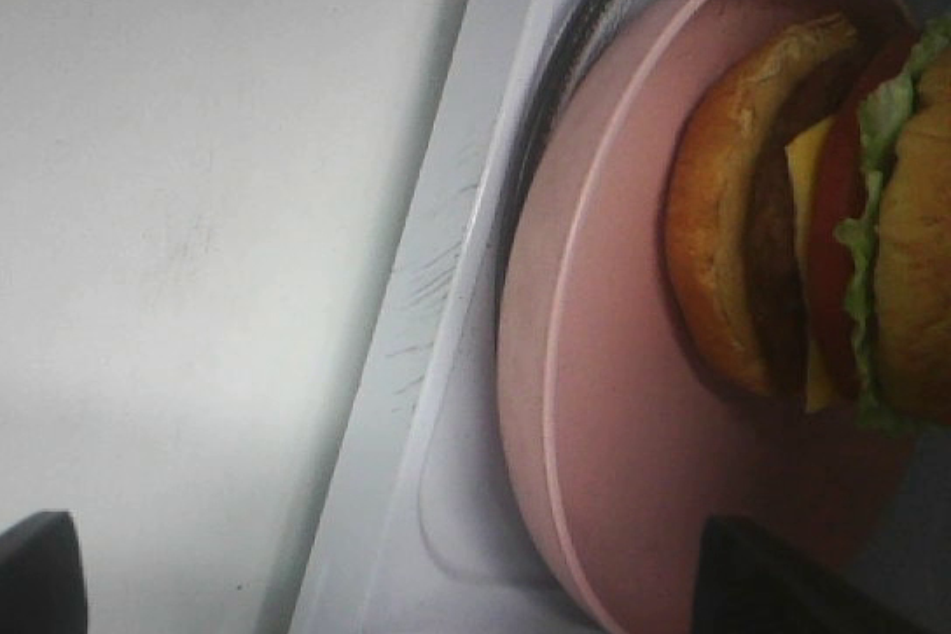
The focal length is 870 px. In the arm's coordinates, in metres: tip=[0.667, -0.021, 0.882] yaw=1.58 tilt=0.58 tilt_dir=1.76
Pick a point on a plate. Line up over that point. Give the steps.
Plate: pixel (619, 418)
Spot straight below the gripper: (110, 358)
Error right in the image ~ 0.130 m
Error up in the image ~ -0.023 m
Image right, in the arm's axes = (cos(yaw), sin(yaw)) = (cos(1.58), sin(1.58)) = (-0.009, 1.000)
Image up, in the arm's axes = (-sin(yaw), cos(yaw)) = (-1.000, -0.009)
Move = error right * image right + error up * image up = 0.130 * (-0.009, 1.000) + (-0.023) * (-1.000, -0.009) = (0.022, 0.130) m
New position = tip + move = (0.667, -0.021) + (0.022, 0.130) = (0.689, 0.109) m
Distance to move = sqrt(0.022**2 + 0.130**2) = 0.132 m
Lined up already (within 0.02 m)? 0.132 >= 0.02, so no
